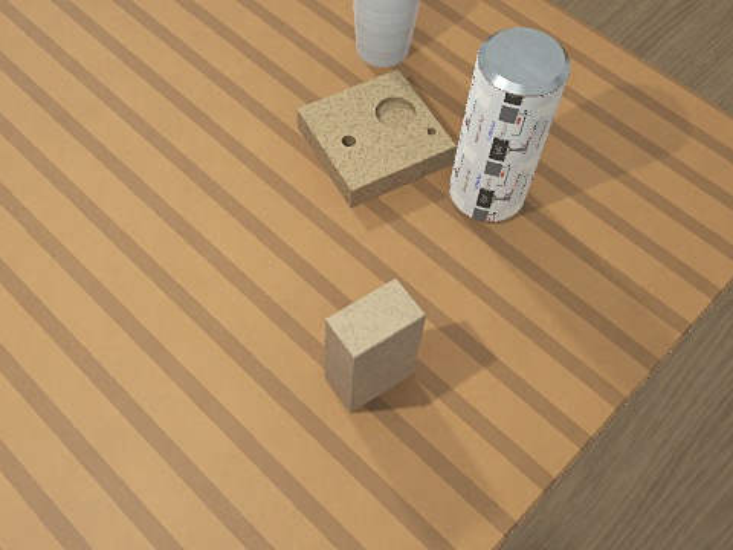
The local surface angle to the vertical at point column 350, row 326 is 90°.
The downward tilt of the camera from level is 59°.
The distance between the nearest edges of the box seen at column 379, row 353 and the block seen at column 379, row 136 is 0.104m.
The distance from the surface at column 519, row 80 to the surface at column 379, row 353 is 0.171m.
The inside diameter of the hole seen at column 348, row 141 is 0.010m.
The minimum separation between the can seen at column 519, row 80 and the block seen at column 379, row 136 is 0.007m.
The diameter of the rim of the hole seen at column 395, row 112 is 0.029m.
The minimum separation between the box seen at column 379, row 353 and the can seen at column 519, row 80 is 0.110m.
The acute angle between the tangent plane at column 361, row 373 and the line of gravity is 0°.
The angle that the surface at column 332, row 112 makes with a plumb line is 90°.
